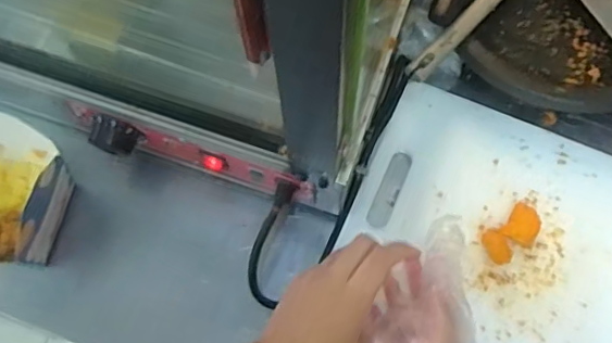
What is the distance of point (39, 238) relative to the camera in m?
0.55

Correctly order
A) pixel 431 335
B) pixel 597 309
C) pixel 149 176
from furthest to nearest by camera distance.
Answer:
pixel 149 176 > pixel 597 309 > pixel 431 335

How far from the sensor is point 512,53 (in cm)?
61.0

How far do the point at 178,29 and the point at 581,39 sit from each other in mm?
418

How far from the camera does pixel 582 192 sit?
0.60 m

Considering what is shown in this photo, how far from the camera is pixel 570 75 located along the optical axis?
0.60 metres

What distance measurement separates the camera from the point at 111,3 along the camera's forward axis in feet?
1.93

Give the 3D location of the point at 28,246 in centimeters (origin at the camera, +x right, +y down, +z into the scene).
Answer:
(-23.7, 6.4, 53.2)

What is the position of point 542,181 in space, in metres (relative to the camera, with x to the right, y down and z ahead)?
(0.235, 0.010, 0.606)

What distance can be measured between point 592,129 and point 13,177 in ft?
1.93

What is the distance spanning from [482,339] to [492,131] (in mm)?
205

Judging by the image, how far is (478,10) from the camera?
59.1 centimetres

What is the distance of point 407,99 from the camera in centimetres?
64.0

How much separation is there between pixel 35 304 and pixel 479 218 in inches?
17.43

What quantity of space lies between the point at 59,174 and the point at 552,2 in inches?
20.79

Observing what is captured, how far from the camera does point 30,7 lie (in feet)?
1.88

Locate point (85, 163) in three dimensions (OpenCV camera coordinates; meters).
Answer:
(-0.222, -0.009, 0.619)

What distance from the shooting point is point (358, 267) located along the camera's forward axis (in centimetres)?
44.3

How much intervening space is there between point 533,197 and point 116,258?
0.41 meters

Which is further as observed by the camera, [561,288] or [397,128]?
[397,128]

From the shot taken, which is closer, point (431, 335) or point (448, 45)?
point (431, 335)

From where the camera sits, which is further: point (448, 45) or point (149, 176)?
point (149, 176)

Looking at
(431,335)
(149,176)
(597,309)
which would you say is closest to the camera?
(431,335)
